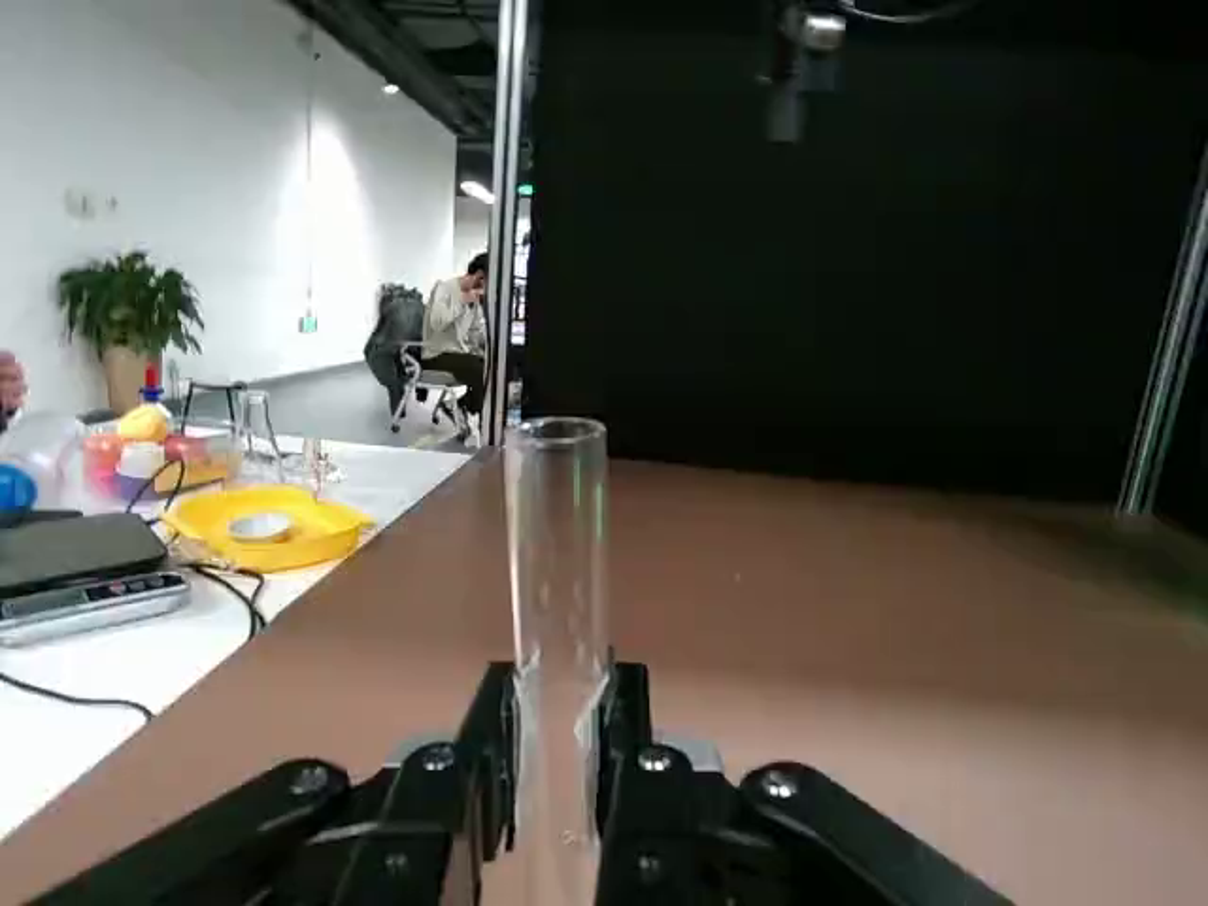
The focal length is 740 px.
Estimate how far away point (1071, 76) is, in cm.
116.4
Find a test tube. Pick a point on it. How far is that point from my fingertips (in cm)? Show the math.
Where the fingertips would meet: at (568, 701), depth ~ 15.6 cm
Test tube: at (555, 457), depth ~ 12.6 cm
Forward = object depth - fingertip depth = 12.6 - 15.6 = -3.0 cm
Right of the fingertips ~ -0.1 cm
Down from the fingertips ~ -5.2 cm
Straight-line distance = sqrt(forward**2 + right**2 + down**2) = sqrt((-3.0)**2 + (-0.1)**2 + (-5.2)**2) = 6.0 cm
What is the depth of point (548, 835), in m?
0.141
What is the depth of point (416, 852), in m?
0.081
